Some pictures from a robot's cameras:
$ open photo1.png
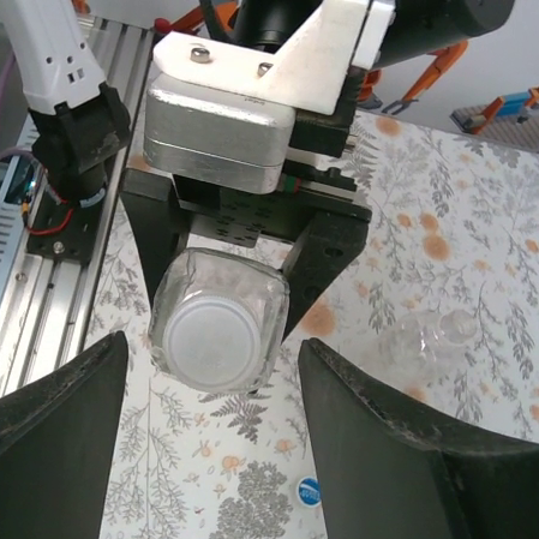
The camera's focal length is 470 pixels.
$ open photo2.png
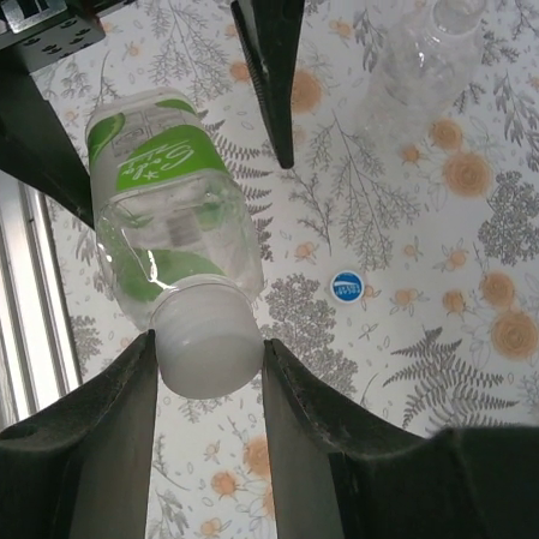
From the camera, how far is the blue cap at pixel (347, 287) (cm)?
It's about 39.9 cm away.
